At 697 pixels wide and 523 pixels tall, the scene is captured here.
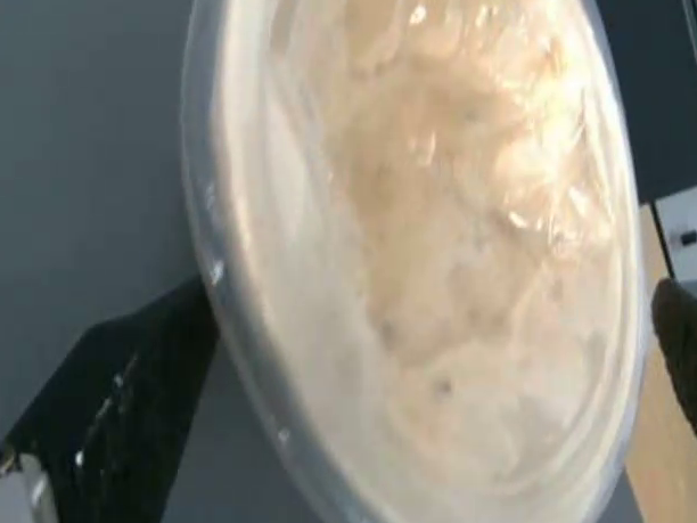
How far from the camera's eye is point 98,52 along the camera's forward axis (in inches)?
5.44

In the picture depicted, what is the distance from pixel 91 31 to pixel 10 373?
0.205 feet

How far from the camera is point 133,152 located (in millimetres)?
140

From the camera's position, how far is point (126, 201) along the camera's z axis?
13.7 centimetres

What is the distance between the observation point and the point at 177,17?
6.13 inches

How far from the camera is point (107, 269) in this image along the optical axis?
0.427 feet

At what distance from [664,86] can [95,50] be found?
338mm

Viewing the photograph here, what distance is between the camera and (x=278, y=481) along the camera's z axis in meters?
0.153

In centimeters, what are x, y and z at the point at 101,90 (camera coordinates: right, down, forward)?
(-5.8, -3.0, 13.7)

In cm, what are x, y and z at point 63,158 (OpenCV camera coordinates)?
(-6.2, -1.7, 12.8)

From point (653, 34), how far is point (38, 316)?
1.162 feet

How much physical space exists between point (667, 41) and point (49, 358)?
0.358m

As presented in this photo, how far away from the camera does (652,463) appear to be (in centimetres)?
40.0

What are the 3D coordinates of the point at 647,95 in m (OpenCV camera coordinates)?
(0.196, -0.082, 0.350)

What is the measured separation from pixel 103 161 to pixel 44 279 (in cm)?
2.5

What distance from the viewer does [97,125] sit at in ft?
0.441

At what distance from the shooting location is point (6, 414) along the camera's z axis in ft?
0.365
